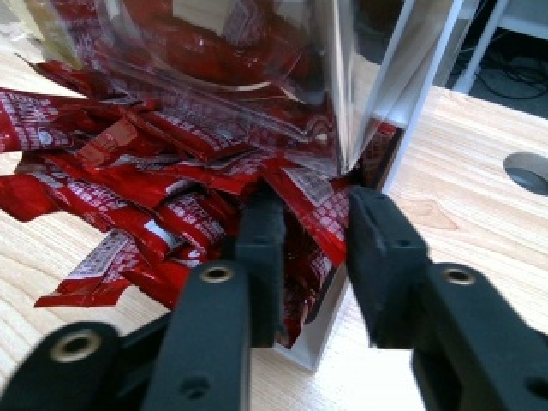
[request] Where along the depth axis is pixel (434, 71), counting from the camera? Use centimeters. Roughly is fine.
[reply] Roughly 9 centimeters from the viewpoint.
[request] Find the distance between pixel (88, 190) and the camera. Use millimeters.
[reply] 131 millimeters or so.
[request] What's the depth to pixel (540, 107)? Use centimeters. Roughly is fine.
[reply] 148 centimeters or so.
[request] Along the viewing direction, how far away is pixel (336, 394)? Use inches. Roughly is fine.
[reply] Depth: 7 inches.
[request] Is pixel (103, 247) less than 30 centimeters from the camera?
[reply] yep
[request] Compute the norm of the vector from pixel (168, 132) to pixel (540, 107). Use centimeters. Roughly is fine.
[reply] Best guess: 182 centimeters.
